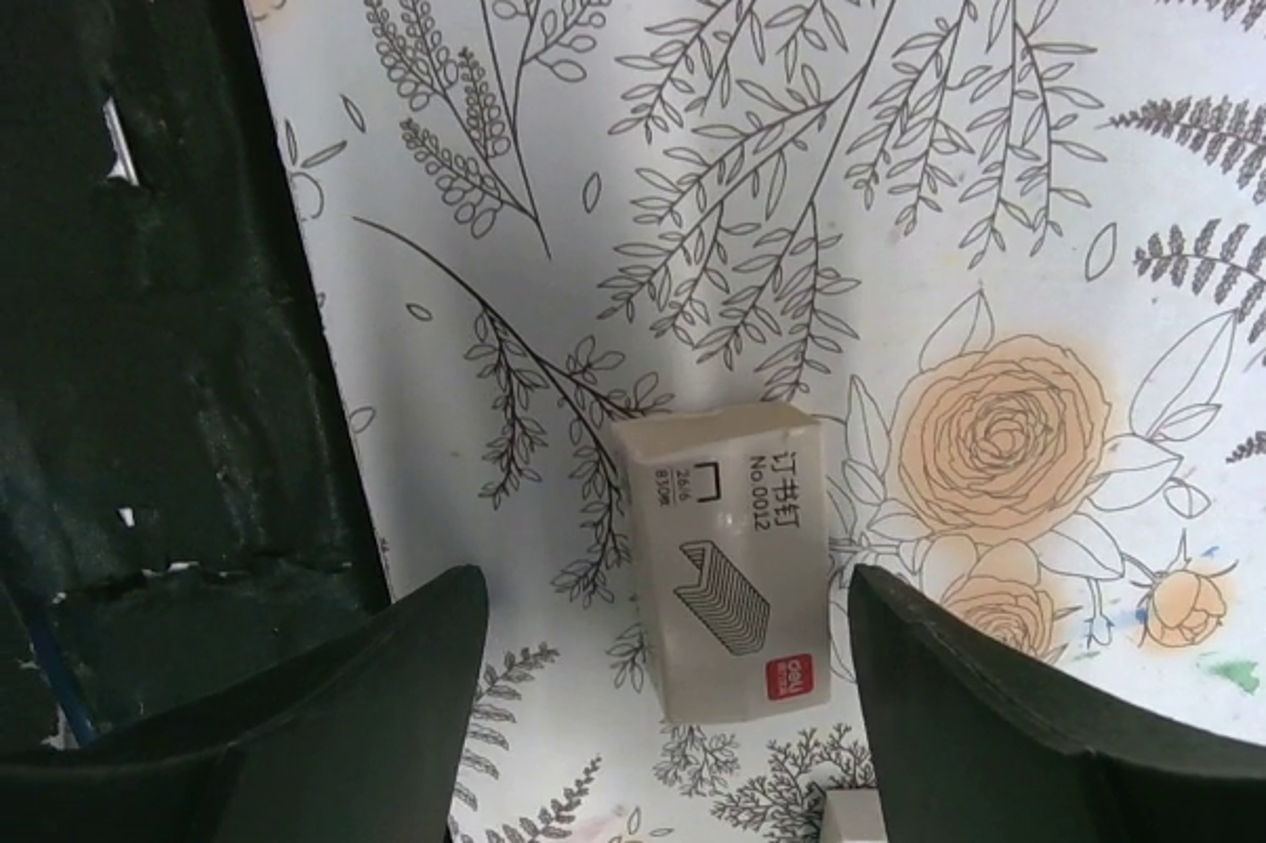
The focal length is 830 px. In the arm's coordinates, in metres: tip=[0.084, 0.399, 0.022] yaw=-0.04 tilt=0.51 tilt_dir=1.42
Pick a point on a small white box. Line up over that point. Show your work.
Small white box: at (722, 484)
Where the gripper would land: (666, 584)
Error right in the image ~ 0.008 m
Error up in the image ~ 0.023 m
Image right, in the arm's axes = (cos(yaw), sin(yaw)) = (cos(-0.04), sin(-0.04)) = (0.999, -0.040)
Image up, in the arm's axes = (-sin(yaw), cos(yaw)) = (0.040, 0.999)
Move = error right * image right + error up * image up = 0.008 * (0.999, -0.040) + 0.023 * (0.040, 0.999) = (0.009, 0.023) m
New position = tip + move = (0.084, 0.399) + (0.009, 0.023) = (0.093, 0.422) m
Length of the move = sqrt(0.009**2 + 0.023**2) = 0.025 m
Lined up before moving (within 0.02 m)? 0.025 >= 0.02, so no
